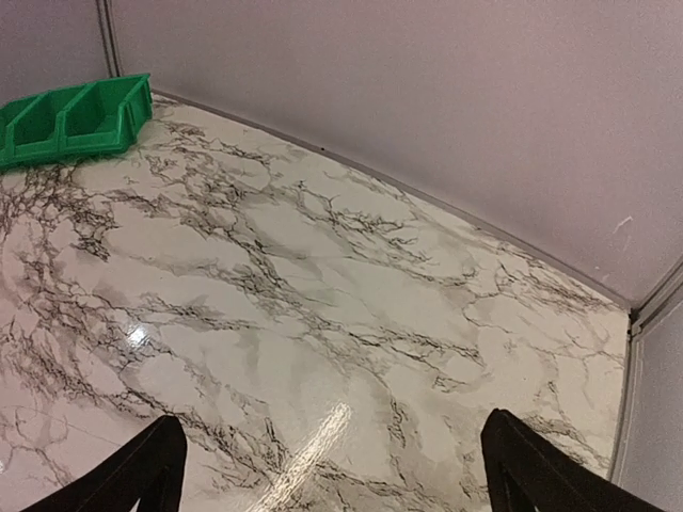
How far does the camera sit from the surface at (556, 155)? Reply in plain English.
I'd estimate 0.359 m.

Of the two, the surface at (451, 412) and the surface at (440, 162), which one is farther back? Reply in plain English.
It would be the surface at (440, 162).

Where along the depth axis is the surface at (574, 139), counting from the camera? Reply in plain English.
It's 0.335 m away.

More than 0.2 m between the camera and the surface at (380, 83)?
Yes

